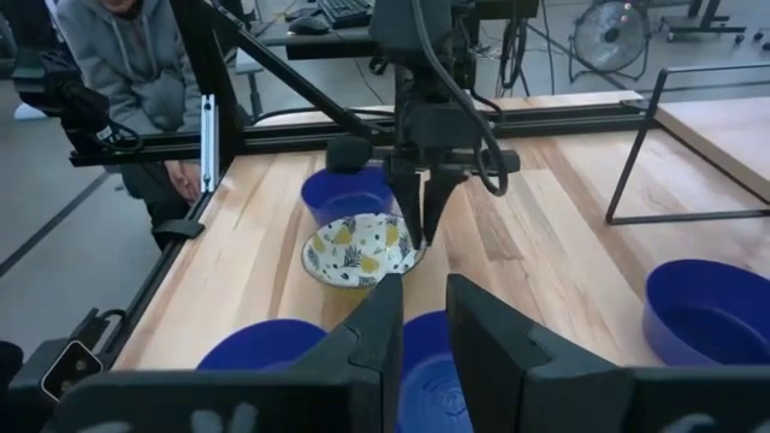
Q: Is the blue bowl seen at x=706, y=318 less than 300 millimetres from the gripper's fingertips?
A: No.
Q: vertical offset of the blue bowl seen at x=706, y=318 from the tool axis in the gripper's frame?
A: The TCP, moving up or down in the gripper's own frame to center on the blue bowl seen at x=706, y=318, needs to go 149 millimetres down.
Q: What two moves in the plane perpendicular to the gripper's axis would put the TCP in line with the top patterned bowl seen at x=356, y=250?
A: To center the top patterned bowl seen at x=356, y=250 on the tool axis, the gripper moves 42 millimetres left and 118 millimetres down.
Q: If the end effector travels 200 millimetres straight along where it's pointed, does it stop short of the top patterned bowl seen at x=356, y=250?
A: Yes.
